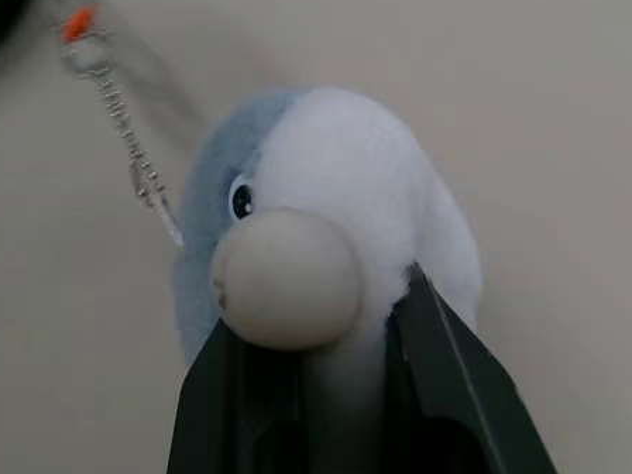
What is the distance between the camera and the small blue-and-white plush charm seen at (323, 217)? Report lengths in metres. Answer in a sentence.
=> In camera coordinates, the small blue-and-white plush charm seen at (323, 217) has a depth of 0.07 metres.
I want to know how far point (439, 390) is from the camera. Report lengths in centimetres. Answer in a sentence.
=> Along the camera's viewing axis, point (439, 390) is 6 centimetres out.
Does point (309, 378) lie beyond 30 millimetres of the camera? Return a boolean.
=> True
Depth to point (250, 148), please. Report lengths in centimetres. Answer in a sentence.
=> From where the picture was taken, point (250, 148) is about 9 centimetres away.
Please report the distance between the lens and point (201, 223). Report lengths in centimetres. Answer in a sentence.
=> Point (201, 223) lies at roughly 10 centimetres from the camera.
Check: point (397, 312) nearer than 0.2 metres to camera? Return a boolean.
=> True
